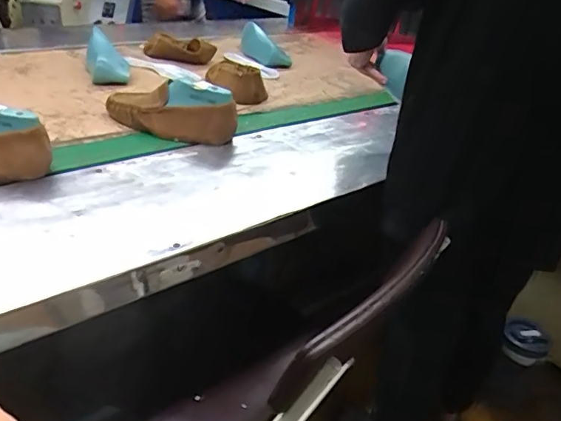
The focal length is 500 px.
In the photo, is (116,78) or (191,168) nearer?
(191,168)

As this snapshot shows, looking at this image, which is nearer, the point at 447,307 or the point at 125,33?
the point at 447,307

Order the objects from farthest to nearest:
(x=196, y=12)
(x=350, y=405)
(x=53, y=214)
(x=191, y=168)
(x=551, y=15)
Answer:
(x=196, y=12) → (x=350, y=405) → (x=191, y=168) → (x=53, y=214) → (x=551, y=15)

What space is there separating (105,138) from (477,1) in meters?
0.731

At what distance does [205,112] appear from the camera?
96.7 centimetres

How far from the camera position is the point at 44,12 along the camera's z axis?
81.85 inches

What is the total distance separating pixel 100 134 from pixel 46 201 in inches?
10.41

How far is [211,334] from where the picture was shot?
1.261 m

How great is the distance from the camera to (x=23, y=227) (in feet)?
2.213

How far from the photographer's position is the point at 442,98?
685 mm

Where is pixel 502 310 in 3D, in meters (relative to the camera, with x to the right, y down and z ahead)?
(0.473, 0.213, 1.061)

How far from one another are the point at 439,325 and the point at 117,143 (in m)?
0.795

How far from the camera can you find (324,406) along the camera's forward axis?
1243 millimetres

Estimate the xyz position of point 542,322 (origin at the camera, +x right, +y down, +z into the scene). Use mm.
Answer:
(710, 304, 1355)

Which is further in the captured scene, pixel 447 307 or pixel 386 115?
pixel 386 115

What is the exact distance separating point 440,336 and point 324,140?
0.518 metres

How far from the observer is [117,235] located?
2.295 ft

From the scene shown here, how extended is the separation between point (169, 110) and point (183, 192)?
239mm

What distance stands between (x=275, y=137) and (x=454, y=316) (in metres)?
0.558

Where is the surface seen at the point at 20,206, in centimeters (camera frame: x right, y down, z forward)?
(-38.3, -0.5, 72.1)

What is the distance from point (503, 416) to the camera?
1.401 m

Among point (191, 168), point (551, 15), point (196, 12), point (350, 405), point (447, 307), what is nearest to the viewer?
point (551, 15)

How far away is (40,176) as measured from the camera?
2.607ft
